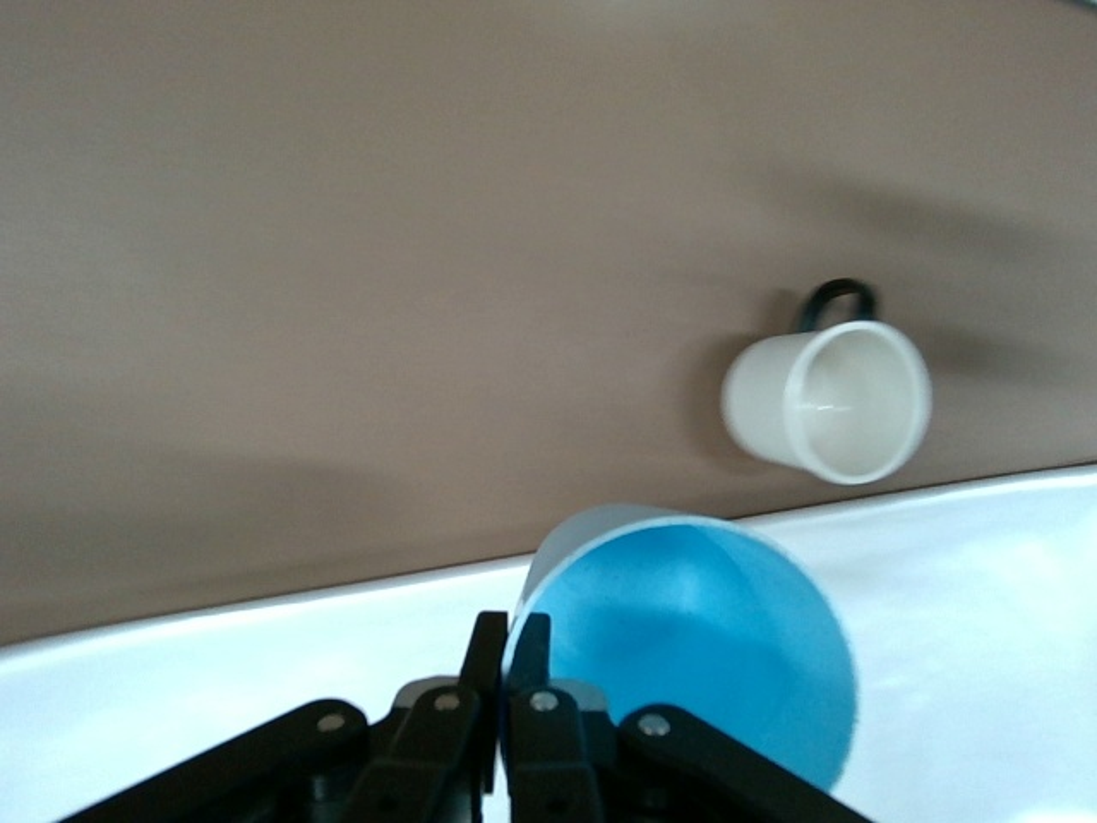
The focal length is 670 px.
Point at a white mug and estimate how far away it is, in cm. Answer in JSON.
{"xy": [832, 402], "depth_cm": 45.5}
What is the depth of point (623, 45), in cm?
42.3
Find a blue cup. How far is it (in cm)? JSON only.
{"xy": [676, 607], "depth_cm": 19.7}
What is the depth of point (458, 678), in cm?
13.2
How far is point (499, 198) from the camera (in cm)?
41.1
